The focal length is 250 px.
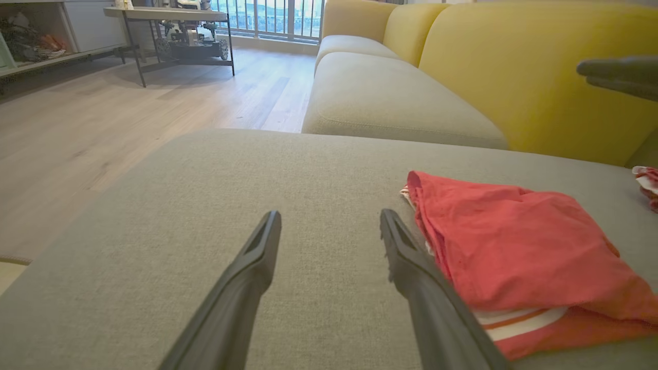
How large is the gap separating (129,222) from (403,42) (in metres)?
2.049

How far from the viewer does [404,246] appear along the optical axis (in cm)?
8.5

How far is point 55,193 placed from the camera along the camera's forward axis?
2.657 feet

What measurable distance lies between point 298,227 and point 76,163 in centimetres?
120.5

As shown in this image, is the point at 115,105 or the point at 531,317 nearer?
the point at 531,317

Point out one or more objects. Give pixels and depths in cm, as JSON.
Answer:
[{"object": "garment", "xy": [513, 252], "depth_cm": 20.6}]

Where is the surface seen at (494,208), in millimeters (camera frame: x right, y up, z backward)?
(167, -13, -251)

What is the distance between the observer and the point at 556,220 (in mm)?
233

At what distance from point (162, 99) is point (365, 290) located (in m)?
1.844

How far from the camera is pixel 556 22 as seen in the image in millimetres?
607

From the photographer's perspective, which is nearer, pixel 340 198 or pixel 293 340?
pixel 293 340

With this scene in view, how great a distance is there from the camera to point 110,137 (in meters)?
1.127

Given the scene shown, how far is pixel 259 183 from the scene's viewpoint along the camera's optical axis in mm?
308

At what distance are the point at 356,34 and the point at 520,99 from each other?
2.309m

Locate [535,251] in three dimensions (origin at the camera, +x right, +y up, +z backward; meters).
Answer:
(0.173, -0.046, -0.204)

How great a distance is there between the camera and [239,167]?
0.338 m

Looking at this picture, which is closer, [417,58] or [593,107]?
[593,107]

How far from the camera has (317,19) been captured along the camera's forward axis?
338.1 centimetres
